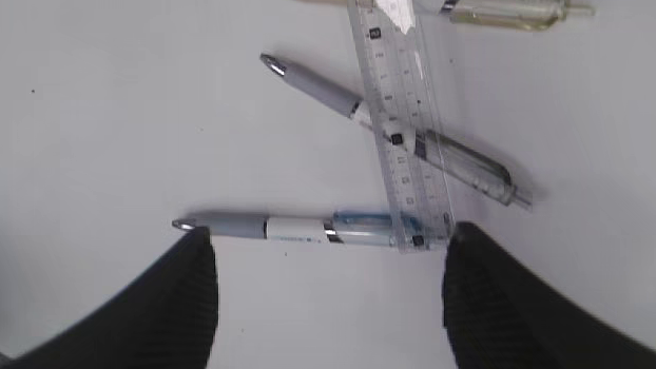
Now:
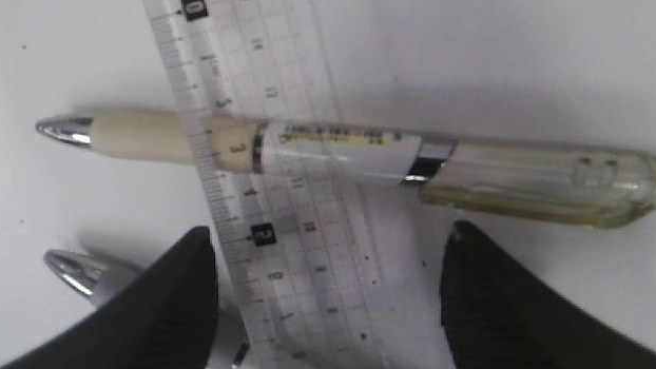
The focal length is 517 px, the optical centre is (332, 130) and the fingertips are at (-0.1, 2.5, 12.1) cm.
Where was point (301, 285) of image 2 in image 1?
[391, 59]
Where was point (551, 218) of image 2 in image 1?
[511, 26]
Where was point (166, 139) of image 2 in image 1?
out of view
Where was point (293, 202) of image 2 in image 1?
[390, 17]
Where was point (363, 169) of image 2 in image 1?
[424, 2]
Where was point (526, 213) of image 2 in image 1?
[499, 23]
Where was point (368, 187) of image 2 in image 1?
[425, 14]
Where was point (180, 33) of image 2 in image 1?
out of view
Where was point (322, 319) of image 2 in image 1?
[401, 79]
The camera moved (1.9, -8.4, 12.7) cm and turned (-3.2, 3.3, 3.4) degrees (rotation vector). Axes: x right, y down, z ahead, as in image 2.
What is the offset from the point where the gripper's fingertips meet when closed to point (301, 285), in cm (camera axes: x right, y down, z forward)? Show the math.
In image 1: (391, 59)
Lens distortion: small
Corrected for the turn = (391, 59) rotated by (3.2, -3.3, -3.4) degrees = (356, 27)
Shift in y = 27 − 285 = -258 px
Pixels from centre = 27 − 130 = -103 px
Depth = (focal length × move down − pixels from centre × move ahead) / shift = (517 × (-8.4) − (-103) × 12.7) / (-258) = (-4342.8 − (-1308.1)) / (-258) = -3034.7 / (-258) = 11.8 cm
Right of the camera = (x − centre x) × depth / focal length = (301 − 332) × 11.8 / 517 = -0.7 cm
Down from the camera = (y − centre y) × depth / focal length = (285 − 130) × 11.8 / 517 = 3.5 cm
From the fingertips = (right, down, depth) − fingertips = (-0.7, 3.5, 11.8) − (-0.1, 2.5, 12.1) = (-0.6, 1.0, -0.3) cm
Is that point where the fingertips would close? yes
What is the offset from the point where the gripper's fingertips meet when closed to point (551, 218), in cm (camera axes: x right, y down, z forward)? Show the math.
In image 1: (511, 26)
Lens distortion: small
Corrected for the turn = (511, 26) rotated by (3.2, -3.3, -3.4) degrees = (473, -12)
Shift in y = -12 − 218 = -230 px
Pixels from centre = -12 − 130 = -142 px
Depth = (focal length × move down − pixels from centre × move ahead) / shift = (517 × (-8.4) − (-142) × 12.7) / (-230) = (-4342.8 − (-1803.4)) / (-230) = -2539.4 / (-230) = 11.0 cm
Right of the camera = (x − centre x) × depth / focal length = (551 − 332) × 11.0 / 517 = 4.7 cm
Down from the camera = (y − centre y) × depth / focal length = (218 − 130) × 11.0 / 517 = 1.9 cm
From the fingertips = (right, down, depth) − fingertips = (4.7, 1.9, 11.0) − (-0.1, 2.5, 12.1) = (4.8, -0.6, -1.1) cm
Is that point where the fingertips would close? maybe
